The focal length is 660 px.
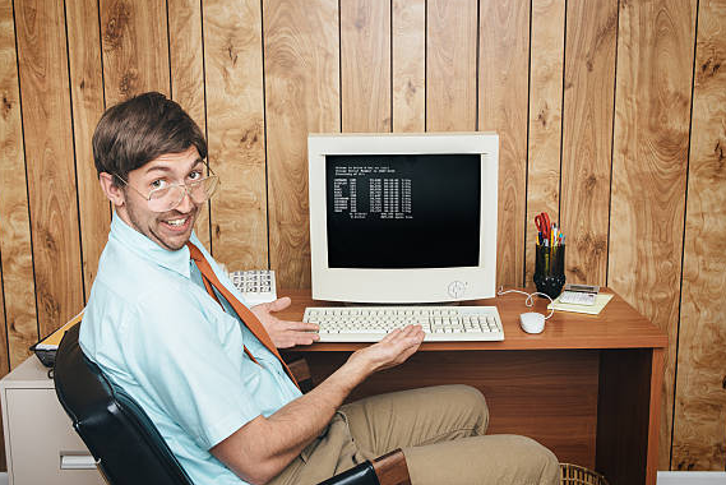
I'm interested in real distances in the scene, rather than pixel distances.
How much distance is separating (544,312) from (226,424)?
43.2 inches

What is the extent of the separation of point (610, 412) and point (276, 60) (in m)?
1.56

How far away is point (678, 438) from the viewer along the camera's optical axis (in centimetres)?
234

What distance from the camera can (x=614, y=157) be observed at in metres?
2.17

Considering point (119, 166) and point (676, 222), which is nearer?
point (119, 166)

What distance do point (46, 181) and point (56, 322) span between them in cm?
50

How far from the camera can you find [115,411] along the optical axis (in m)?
1.06

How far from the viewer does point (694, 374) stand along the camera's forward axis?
7.52ft

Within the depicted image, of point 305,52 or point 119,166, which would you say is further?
point 305,52

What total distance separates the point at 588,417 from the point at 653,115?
3.40 feet

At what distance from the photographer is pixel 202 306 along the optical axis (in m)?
1.31

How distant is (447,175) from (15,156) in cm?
145

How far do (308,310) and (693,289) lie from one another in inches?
52.3

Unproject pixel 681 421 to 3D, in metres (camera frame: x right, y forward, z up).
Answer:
(1.12, 2.33, -0.63)

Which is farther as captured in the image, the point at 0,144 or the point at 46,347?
the point at 0,144

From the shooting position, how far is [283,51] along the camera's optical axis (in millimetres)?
2130

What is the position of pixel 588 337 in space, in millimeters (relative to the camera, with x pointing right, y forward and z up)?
(593, 1734, -249)

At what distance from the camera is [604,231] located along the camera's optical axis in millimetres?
2223

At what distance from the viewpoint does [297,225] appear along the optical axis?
2.24 m

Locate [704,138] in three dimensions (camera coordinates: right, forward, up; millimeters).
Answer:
(1119, 2160, 340)

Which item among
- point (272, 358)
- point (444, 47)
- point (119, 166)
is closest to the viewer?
point (119, 166)

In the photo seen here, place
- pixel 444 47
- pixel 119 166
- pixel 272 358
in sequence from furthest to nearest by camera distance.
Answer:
pixel 444 47 > pixel 272 358 > pixel 119 166

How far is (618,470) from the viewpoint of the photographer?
2.05m
